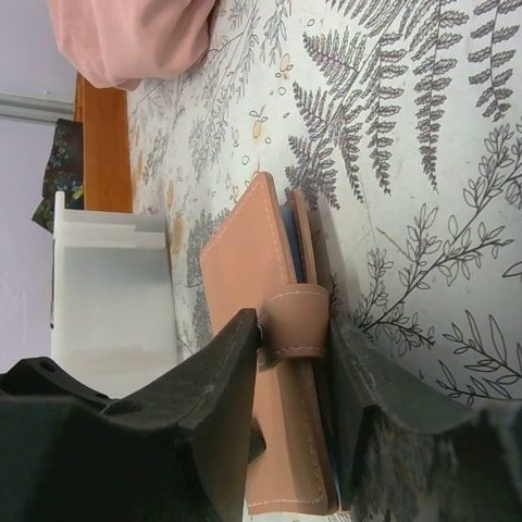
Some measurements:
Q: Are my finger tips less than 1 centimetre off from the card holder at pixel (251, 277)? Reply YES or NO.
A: NO
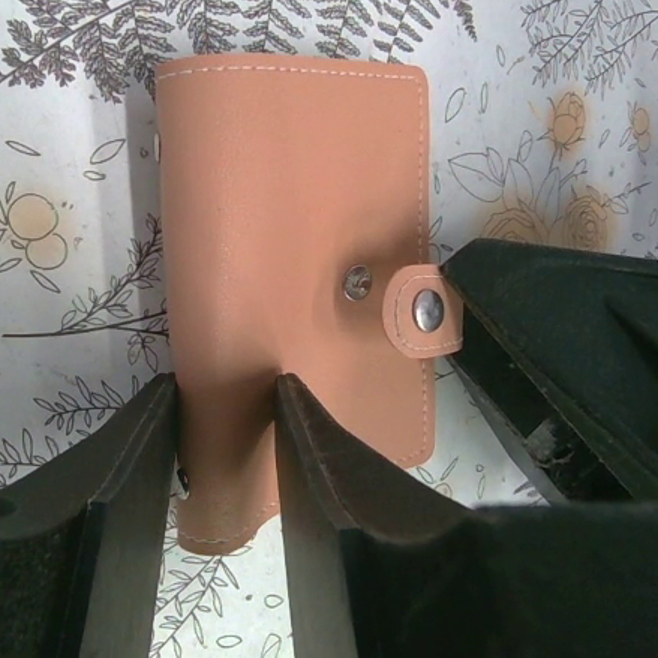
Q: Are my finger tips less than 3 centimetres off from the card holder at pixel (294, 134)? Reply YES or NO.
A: NO
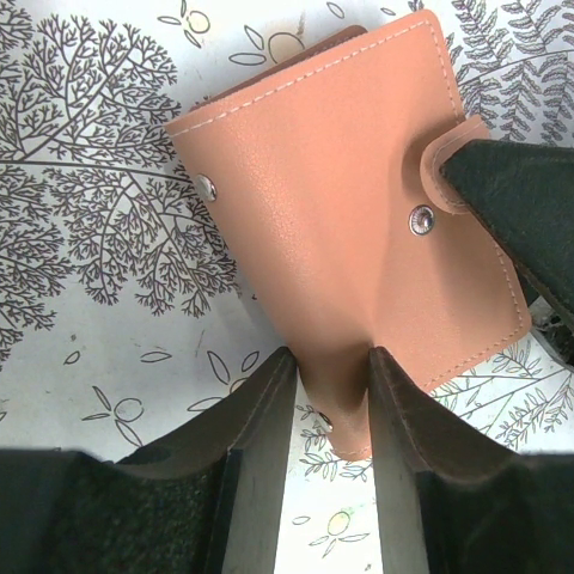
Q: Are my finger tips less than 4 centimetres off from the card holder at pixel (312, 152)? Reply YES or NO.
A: NO
